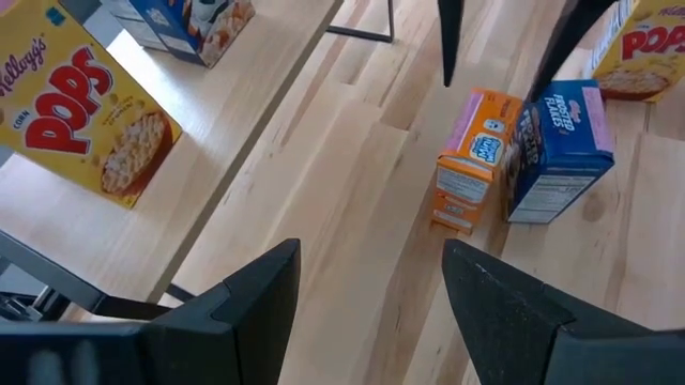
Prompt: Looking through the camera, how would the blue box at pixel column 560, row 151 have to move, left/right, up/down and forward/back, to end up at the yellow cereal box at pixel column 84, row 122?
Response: left 11.6 in, then up 0.5 in, then back 1.3 in

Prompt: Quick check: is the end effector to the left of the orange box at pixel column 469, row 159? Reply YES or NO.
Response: YES

